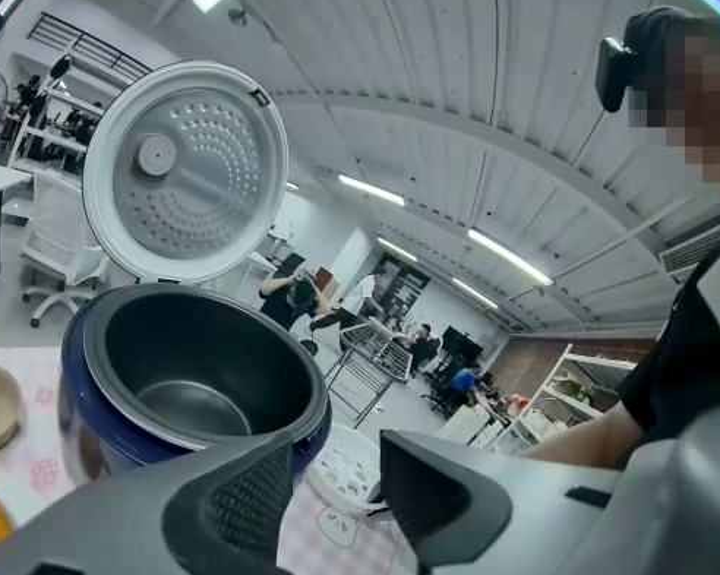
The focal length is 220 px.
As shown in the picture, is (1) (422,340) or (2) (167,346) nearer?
(2) (167,346)

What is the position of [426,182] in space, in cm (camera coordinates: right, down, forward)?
(98.8, -156.2, 320.0)

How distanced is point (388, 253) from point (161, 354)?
499.6 cm

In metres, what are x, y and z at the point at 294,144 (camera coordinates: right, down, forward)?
(-1.188, -2.858, 3.986)

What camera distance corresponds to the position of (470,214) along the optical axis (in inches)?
127.36

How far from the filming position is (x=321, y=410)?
19.1 centimetres

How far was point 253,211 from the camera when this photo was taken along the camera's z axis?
32.5cm

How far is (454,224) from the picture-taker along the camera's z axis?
12.280 ft

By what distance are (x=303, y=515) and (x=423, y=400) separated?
4.416 metres

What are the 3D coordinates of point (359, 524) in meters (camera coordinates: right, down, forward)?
(0.013, 0.420, 0.265)

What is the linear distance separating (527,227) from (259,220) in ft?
10.699

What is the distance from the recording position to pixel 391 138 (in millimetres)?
2675

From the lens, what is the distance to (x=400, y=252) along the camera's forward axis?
16.564 ft

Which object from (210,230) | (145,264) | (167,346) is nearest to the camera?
(145,264)

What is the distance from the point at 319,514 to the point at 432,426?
3.623 m

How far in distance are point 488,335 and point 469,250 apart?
216.8cm

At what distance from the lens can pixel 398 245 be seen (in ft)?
16.642

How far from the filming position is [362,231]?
4.976 meters

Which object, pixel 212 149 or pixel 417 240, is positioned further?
pixel 417 240

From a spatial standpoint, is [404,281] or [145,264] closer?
[145,264]

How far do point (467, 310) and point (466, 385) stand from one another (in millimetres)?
1706

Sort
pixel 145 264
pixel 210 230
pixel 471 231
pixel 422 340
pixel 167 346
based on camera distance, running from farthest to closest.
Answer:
pixel 422 340 > pixel 471 231 > pixel 210 230 > pixel 167 346 > pixel 145 264

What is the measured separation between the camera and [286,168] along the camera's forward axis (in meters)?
0.322
